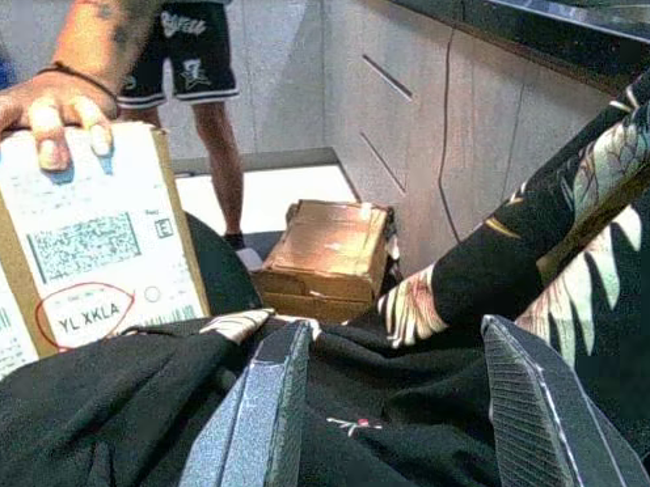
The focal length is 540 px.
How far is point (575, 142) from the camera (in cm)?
19.8
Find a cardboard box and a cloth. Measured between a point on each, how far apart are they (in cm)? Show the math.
Cardboard box: at (321, 272), depth ≈ 112.3 cm
Cloth: at (190, 37), depth ≈ 105.0 cm
Offset across the image ≈ 53.3 cm
Depth offset = 112.3 - 105.0 = 7.3 cm
Distance = √(offset across the image² + depth offset²) = √(53.3² + 7.3²) = 53.8 cm
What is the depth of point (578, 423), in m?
0.076
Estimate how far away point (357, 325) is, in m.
0.309
